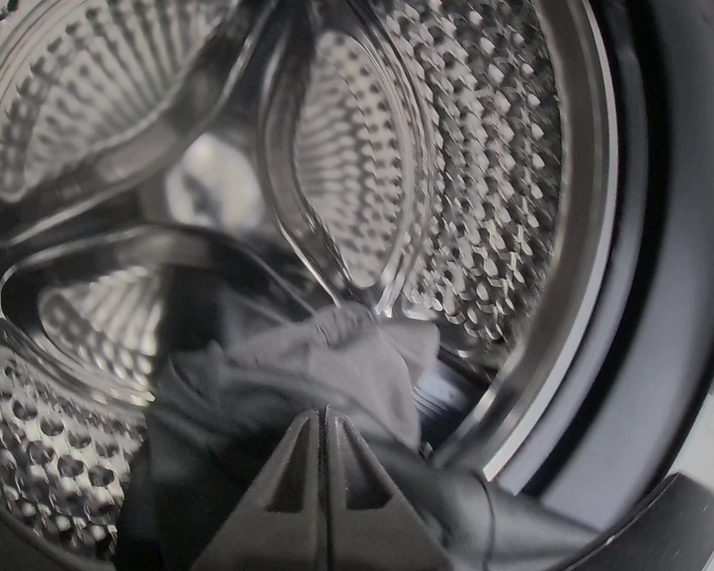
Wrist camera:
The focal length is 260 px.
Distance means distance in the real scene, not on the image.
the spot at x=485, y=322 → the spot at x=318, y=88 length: 29.9 centimeters
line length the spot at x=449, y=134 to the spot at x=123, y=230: 33.4 centimeters
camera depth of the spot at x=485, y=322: 26.4 centimeters
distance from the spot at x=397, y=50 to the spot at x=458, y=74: 7.8 centimeters
